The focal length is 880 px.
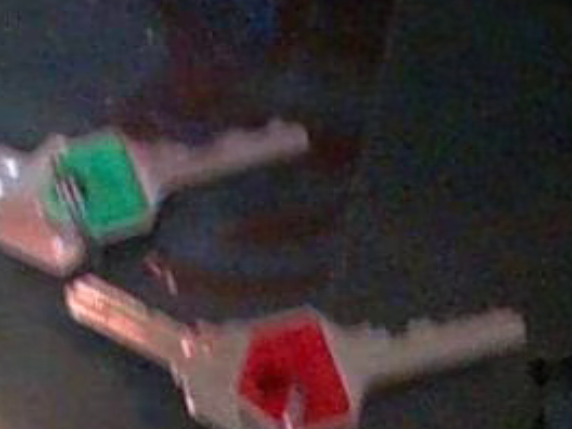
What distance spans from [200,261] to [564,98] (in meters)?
0.08

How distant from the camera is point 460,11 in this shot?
19.2 centimetres

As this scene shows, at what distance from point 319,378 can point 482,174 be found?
5.4 cm

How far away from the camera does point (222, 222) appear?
0.541 feet

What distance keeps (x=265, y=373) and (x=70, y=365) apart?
3.4 cm

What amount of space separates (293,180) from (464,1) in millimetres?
57

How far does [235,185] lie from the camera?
0.555 feet

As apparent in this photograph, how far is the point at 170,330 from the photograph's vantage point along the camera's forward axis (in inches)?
6.00

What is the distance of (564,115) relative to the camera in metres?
0.18

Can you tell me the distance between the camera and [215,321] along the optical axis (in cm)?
15.4

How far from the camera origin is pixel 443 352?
154mm

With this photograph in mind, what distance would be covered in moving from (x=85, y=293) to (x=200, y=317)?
0.84 inches

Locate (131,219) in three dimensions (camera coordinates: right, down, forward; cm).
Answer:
(-2.9, 0.1, 16.1)

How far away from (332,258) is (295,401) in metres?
0.03

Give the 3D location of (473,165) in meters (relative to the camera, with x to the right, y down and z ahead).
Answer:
(0.036, -0.009, 0.175)

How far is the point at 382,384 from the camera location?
150 millimetres

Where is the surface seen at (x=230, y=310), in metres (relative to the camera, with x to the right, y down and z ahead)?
(-0.010, 0.017, 0.156)

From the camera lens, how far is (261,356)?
0.491 feet
